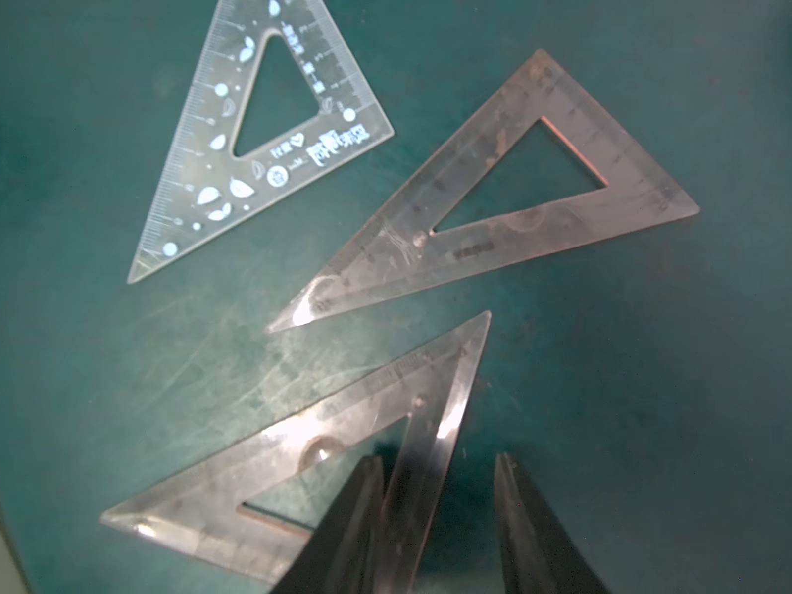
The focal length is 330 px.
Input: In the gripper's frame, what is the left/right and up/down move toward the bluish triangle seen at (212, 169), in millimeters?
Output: In the gripper frame, pointing the fingers straight at the bluish triangle seen at (212, 169) calls for a shift of 72 mm left and 73 mm up.
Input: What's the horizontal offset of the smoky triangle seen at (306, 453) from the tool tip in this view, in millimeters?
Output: For the smoky triangle seen at (306, 453): 38 mm left.
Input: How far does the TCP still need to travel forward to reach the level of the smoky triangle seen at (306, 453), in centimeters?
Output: Roughly 0.8 cm.
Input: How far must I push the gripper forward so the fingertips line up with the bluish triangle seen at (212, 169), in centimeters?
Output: 5.1 cm.
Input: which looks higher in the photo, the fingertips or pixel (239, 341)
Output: In the photo, pixel (239, 341) appears higher than the fingertips.
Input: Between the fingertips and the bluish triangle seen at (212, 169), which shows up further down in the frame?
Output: The fingertips are further down in the frame.
